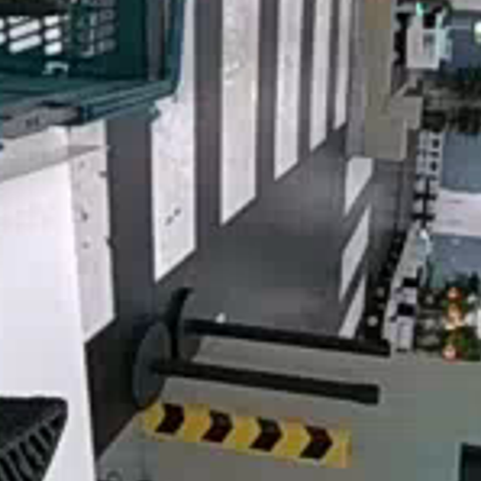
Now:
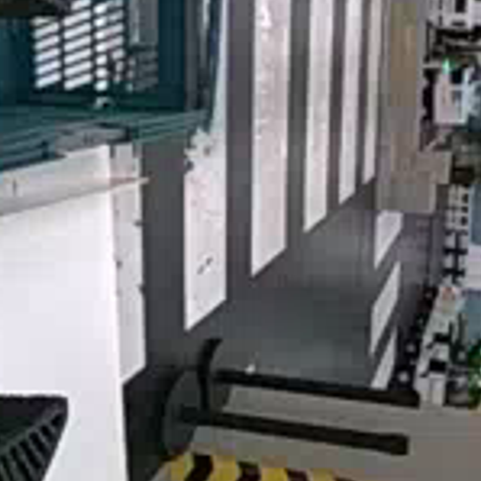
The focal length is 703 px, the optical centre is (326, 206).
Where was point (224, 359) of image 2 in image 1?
[194, 309]
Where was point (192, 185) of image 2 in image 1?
[159, 134]
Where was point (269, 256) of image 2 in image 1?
[239, 205]
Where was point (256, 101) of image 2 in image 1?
[225, 47]
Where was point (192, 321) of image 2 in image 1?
[161, 271]
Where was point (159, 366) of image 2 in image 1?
[129, 315]
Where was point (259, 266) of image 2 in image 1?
[229, 214]
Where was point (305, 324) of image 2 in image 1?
[275, 272]
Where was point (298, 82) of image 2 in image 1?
[268, 26]
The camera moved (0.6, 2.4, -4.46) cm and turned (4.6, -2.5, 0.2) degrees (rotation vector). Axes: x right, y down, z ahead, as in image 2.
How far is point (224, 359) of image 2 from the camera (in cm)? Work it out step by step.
Match in image 1: (194, 309)
Lens distortion: small
Corrected for the turn = (194, 309) rotated by (-4.6, 2.5, -0.2) degrees = (224, 367)
Parallax in y = 367 − 359 = 8 px, too small to triangulate
Depth ≈ 312.7 cm
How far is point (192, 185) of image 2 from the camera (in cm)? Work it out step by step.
Match in image 1: (159, 134)
Lens distortion: small
Corrected for the turn = (159, 134) rotated by (-4.6, 2.5, -0.2) degrees = (192, 192)
Parallax in y = 192 − 185 = 7 px, too small to triangulate
Depth ≈ 265.4 cm
